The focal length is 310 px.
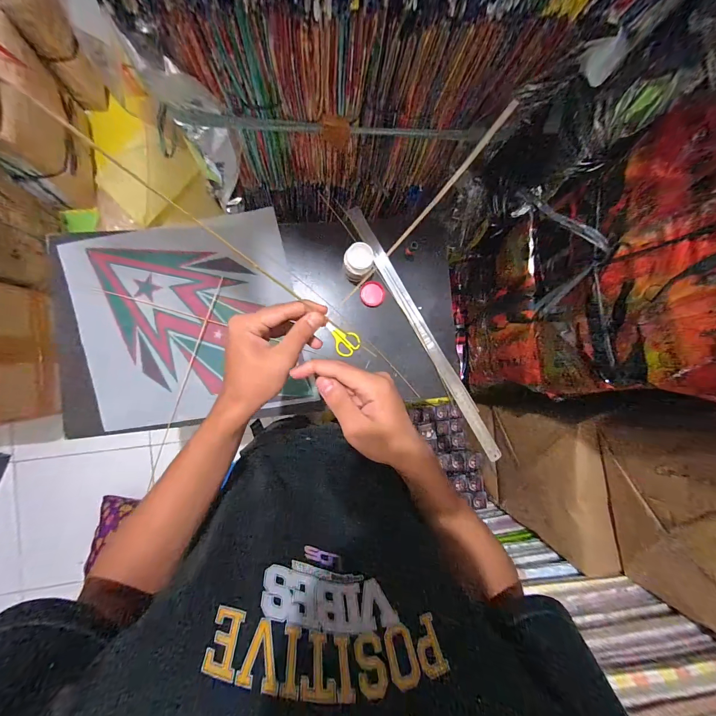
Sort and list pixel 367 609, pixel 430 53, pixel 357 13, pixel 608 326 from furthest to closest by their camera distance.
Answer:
pixel 608 326 > pixel 430 53 > pixel 357 13 > pixel 367 609

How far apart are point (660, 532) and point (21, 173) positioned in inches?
81.86

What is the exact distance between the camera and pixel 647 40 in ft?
1.529

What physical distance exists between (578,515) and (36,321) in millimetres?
1665

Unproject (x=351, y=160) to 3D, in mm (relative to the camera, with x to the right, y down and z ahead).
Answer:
(-13, -401, 631)

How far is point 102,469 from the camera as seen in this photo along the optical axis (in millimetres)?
1494

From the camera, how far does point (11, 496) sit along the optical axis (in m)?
1.272

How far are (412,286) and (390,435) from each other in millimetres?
462

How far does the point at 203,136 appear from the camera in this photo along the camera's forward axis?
1.738ft

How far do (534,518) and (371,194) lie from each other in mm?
1011

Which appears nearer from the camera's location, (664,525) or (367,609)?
(367,609)

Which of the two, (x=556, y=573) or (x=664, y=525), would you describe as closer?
(x=664, y=525)

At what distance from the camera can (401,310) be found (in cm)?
67.6

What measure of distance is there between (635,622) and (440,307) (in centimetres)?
73.9

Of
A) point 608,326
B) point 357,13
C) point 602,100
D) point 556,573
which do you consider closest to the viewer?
point 357,13

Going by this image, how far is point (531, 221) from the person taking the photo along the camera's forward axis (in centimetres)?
67.7

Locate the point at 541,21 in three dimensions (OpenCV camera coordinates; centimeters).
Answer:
(22.7, -41.6, 38.4)

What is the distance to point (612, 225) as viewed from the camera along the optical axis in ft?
1.531

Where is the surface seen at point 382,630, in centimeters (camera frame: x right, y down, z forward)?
(1.5, 17.0, 19.4)

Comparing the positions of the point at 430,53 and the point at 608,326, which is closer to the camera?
the point at 430,53

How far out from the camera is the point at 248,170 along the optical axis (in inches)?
24.72

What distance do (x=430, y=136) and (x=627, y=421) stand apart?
717 millimetres

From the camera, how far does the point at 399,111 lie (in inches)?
20.60
